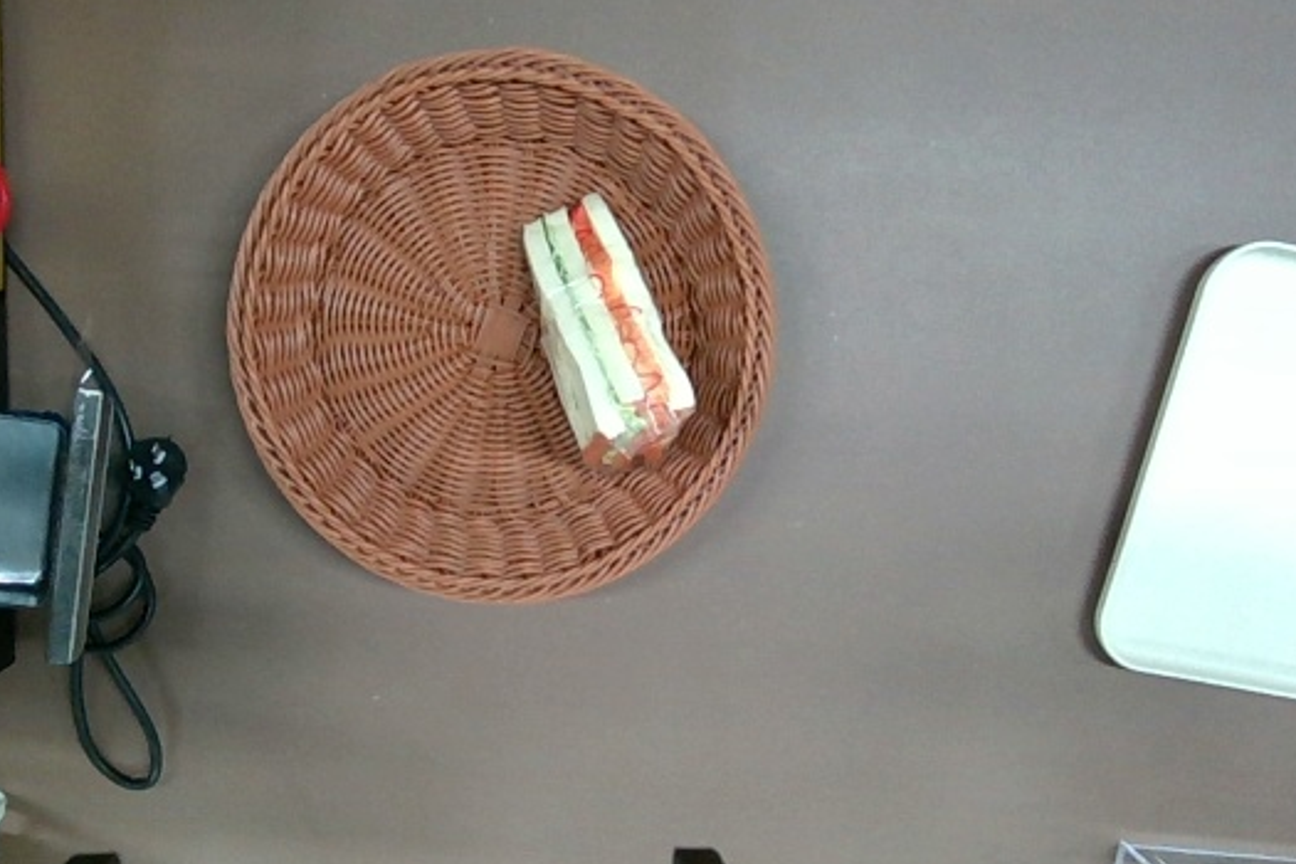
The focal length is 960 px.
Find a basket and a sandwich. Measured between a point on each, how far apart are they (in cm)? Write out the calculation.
Basket: pixel (376, 322), depth ≈ 54.4 cm
Sandwich: pixel (603, 334), depth ≈ 46.5 cm
Offset in the image plane ≈ 12.4 cm
Depth offset = 54.4 − 46.5 = 7.9 cm
Distance = √(offset in the image plane² + depth offset²) = √(12.4² + 7.9²) = 14.7 cm
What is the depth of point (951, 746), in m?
0.607
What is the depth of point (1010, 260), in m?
0.552
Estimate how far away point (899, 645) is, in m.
0.595
